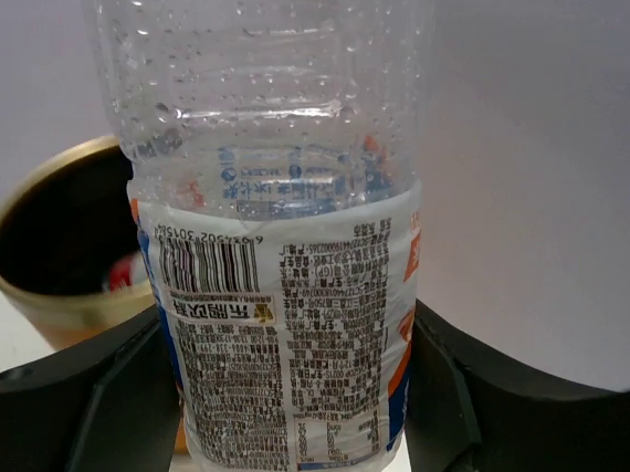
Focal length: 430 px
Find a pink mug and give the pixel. I don't see the pink mug anywhere in the frame.
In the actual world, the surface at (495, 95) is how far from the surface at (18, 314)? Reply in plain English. I'd say 663 mm.
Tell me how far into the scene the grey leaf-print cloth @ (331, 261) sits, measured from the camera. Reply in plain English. I don't see a grey leaf-print cloth.
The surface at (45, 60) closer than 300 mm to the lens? no
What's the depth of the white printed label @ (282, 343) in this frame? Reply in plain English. Roughly 84 mm.
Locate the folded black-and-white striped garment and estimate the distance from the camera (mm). I don't see the folded black-and-white striped garment anywhere in the frame.
